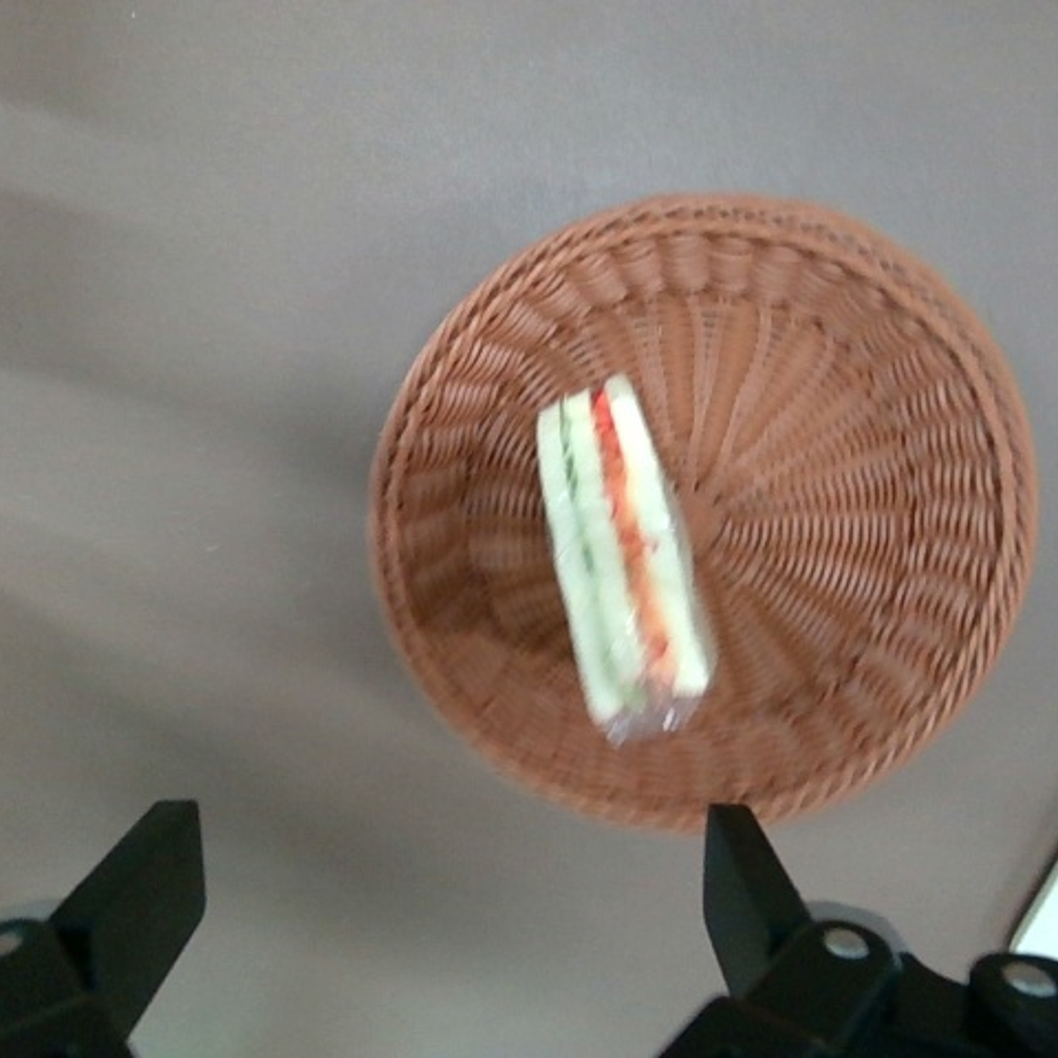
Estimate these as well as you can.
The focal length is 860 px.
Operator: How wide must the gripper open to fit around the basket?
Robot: about 28.8 cm
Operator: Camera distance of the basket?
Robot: about 40.3 cm
